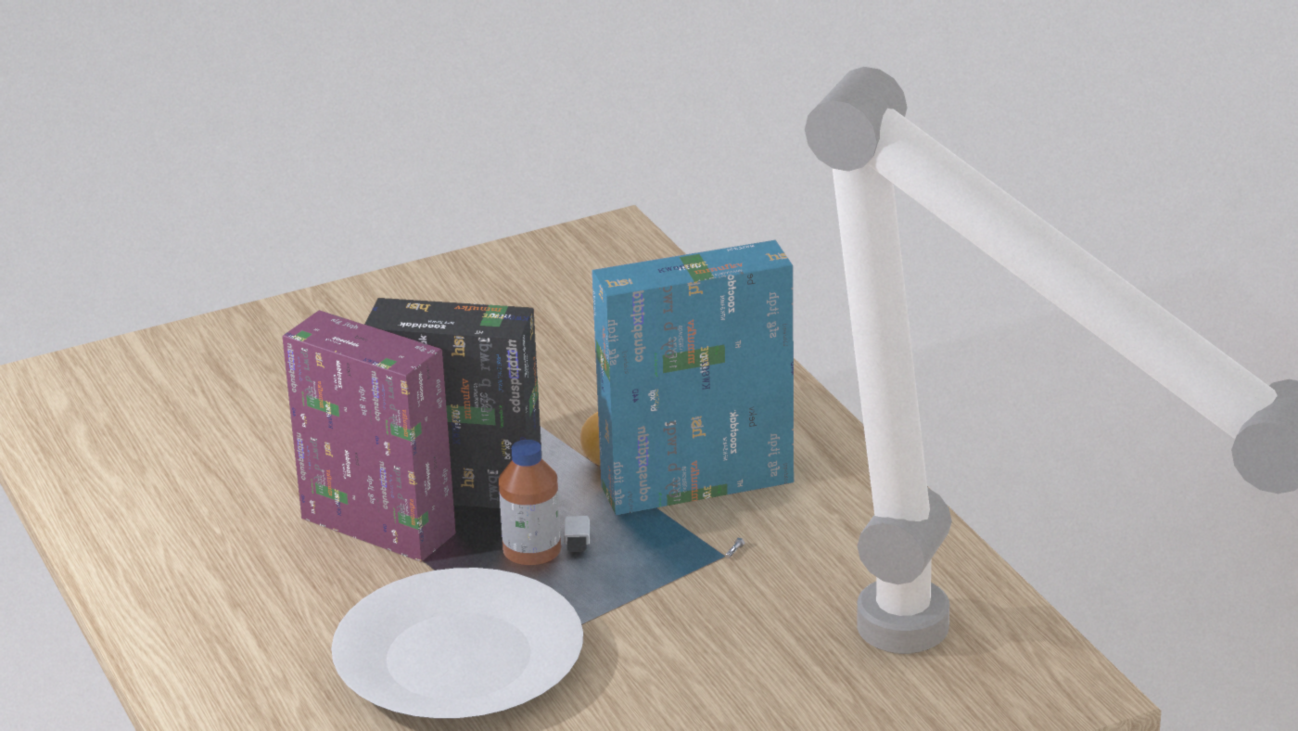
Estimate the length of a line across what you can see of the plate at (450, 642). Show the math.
Real span ≈ 24.3 cm
Edge pixels: (333, 642), (581, 642)
Apparent span = 581 − 333 = 248 px
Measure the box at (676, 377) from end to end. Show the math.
Real span ≈ 20.6 cm
Edge pixels: (597, 381), (793, 373)
Apparent span = √((793 − 597)² + (381 − 373)²) = 196 px
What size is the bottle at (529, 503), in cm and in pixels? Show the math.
Real span ≈ 13.2 cm
Edge pixels: (525, 439), (533, 564)
Apparent span = √((533 − 525)² + (564 − 439)²) = 125 px
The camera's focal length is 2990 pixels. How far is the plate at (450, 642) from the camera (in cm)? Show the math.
Distance = focal length × real span ÷ apparent span = 2990 × 24.3 ÷ 248 = 293.0 cm
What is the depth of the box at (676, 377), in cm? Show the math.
Distance = focal length × real span ÷ apparent span = 2990 × 20.6 ÷ 196 = 314.3 cm
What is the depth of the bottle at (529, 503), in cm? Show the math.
Distance = focal length × real span ÷ apparent span = 2990 × 13.2 ÷ 125 = 315.7 cm
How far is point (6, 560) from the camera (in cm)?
424.3
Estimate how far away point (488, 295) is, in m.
3.544
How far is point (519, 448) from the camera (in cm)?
302.4
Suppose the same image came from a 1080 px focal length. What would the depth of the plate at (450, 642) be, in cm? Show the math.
Distance = focal length × real span ÷ apparent span = 1080 × 24.3 ÷ 248 = 105.8 cm
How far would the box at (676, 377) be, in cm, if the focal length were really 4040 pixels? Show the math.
Distance = focal length × real span ÷ apparent span = 4040 × 20.6 ÷ 196 = 424.6 cm
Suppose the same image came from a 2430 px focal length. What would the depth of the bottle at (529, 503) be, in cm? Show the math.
Distance = focal length × real span ÷ apparent span = 2430 × 13.2 ÷ 125 = 256.6 cm
